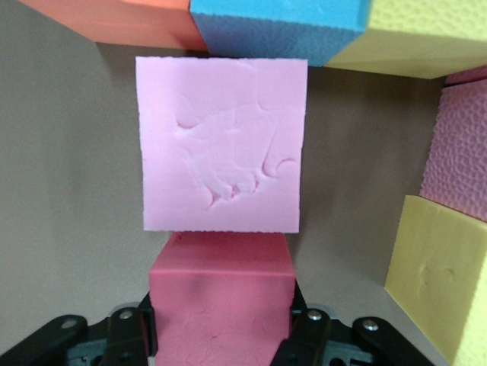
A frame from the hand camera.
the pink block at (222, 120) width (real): 0.057 meters
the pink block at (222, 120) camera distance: 0.103 meters
